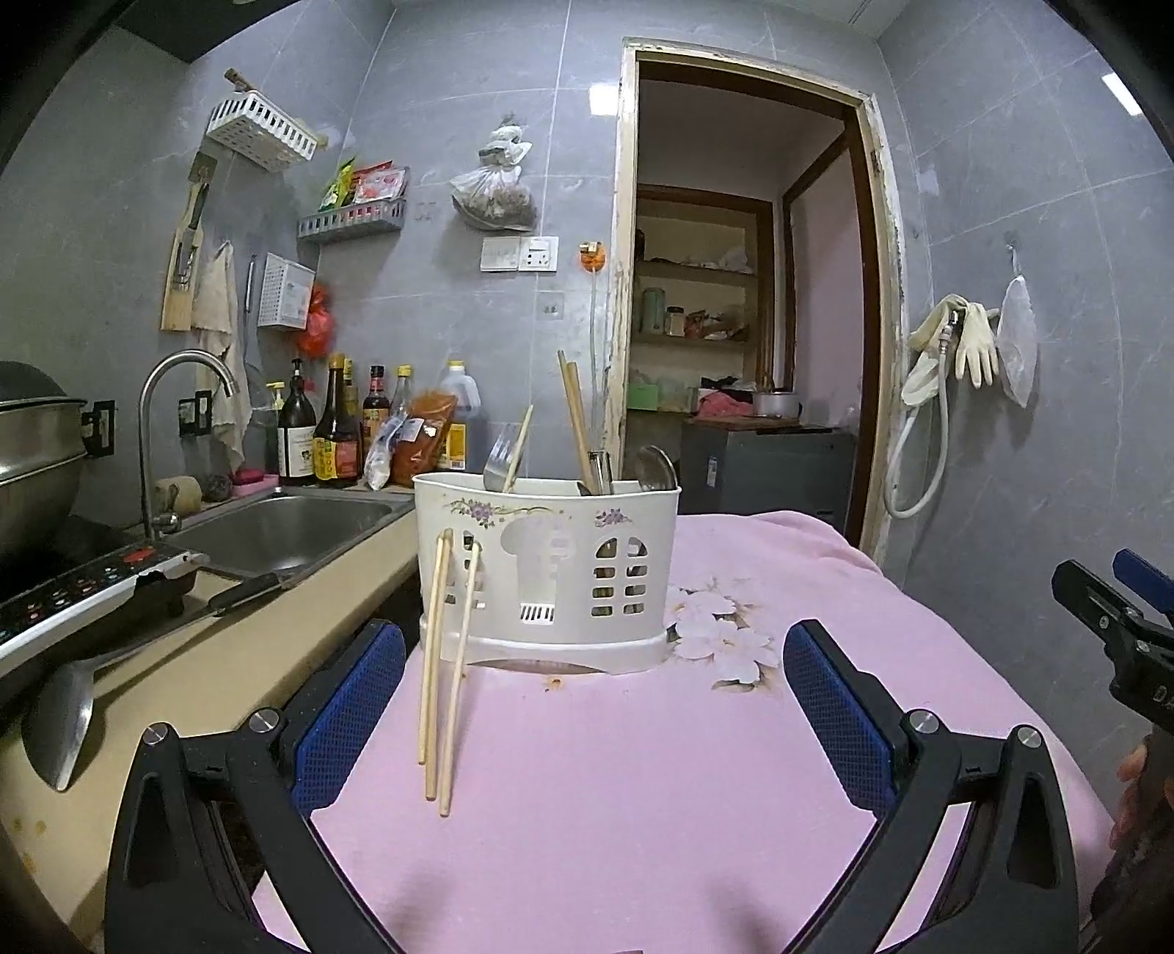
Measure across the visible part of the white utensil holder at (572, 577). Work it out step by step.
Actual size ≈ 17.5 cm
Edge pixels: (419, 567), (667, 579)
Size in pixels = √((667 − 419)² + (579 − 567)²) = 248 px
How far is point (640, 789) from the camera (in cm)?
19.3
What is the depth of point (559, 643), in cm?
29.6
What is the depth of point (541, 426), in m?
0.975
